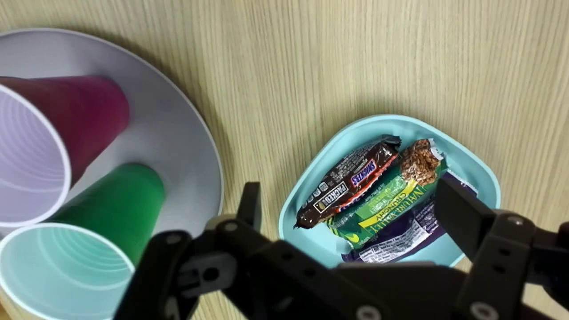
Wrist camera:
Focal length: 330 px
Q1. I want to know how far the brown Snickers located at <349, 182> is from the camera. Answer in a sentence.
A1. It's 11.9 inches away.

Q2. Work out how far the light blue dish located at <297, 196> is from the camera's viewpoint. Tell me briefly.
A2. Somewhere near 12.7 inches.

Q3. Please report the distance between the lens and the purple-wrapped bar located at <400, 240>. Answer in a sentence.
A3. That's 12.6 inches.

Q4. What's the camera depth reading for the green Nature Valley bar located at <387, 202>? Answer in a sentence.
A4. It's roughly 11.9 inches from the lens.

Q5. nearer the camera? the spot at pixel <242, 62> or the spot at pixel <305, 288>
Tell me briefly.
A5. The spot at pixel <305, 288>, it seems.

